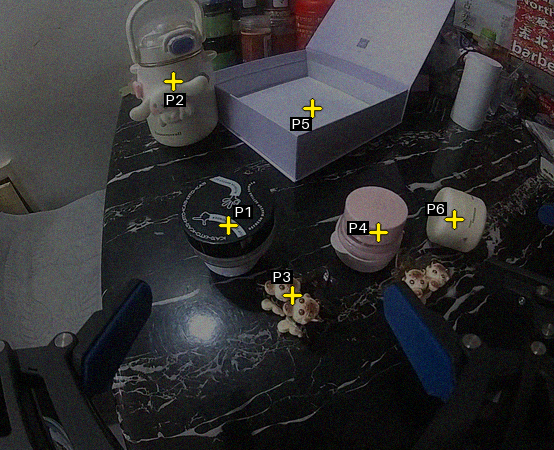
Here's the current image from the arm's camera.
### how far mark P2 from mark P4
10.1 inches.

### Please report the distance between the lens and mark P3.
6.9 inches.

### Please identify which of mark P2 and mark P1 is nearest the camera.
Mark P1.

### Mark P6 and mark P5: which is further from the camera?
Mark P5.

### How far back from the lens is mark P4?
7.5 inches.

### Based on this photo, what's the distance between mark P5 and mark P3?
12.5 inches.

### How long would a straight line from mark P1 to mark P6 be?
7.4 inches.

